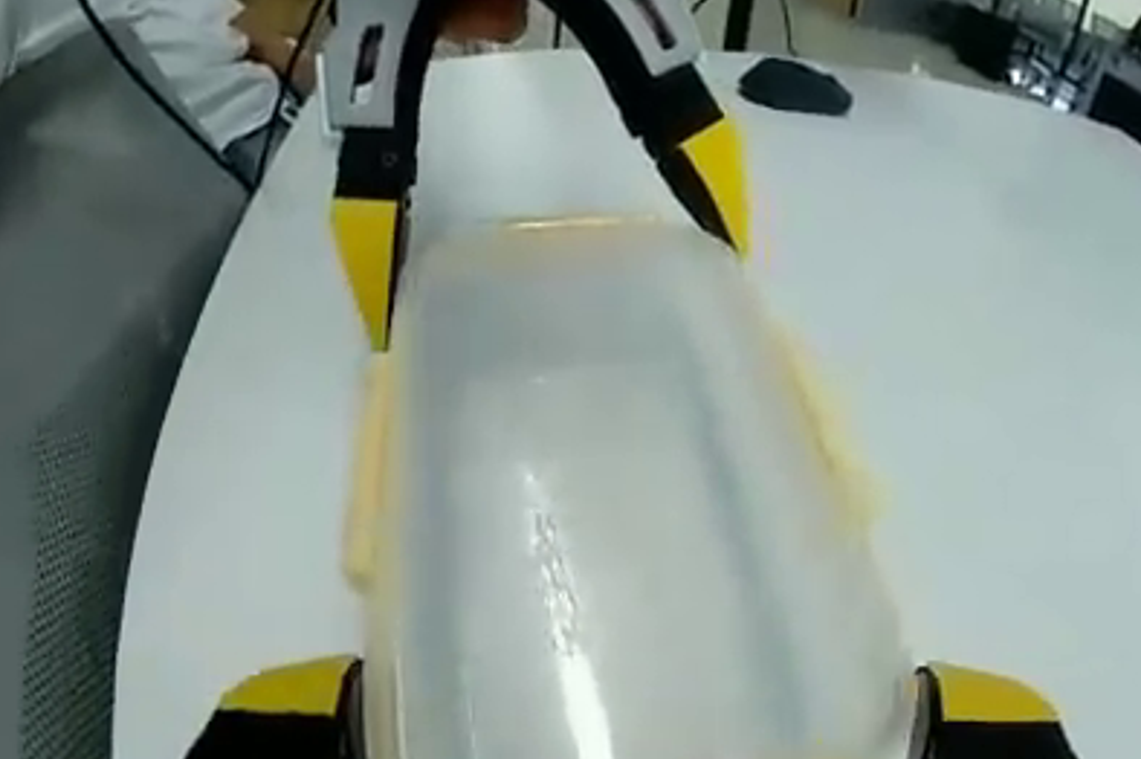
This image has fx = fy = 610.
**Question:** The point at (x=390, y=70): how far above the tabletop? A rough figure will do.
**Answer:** Its height is 13 cm.

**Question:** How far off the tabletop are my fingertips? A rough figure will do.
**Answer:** The tips are 6 cm up.

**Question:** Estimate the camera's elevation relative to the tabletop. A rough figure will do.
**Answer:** It's 19 cm up.

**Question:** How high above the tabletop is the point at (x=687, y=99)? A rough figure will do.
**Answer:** It's 11 cm up.

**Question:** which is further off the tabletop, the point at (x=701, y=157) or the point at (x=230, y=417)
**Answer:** It's the point at (x=701, y=157).

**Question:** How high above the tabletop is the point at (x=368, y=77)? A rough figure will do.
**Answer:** Its height is 13 cm.

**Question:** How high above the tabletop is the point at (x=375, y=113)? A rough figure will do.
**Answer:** It's 12 cm up.

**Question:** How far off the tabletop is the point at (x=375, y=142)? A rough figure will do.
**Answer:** It's 11 cm up.

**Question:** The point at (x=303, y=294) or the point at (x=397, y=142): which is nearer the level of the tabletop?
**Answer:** The point at (x=303, y=294) is lower.

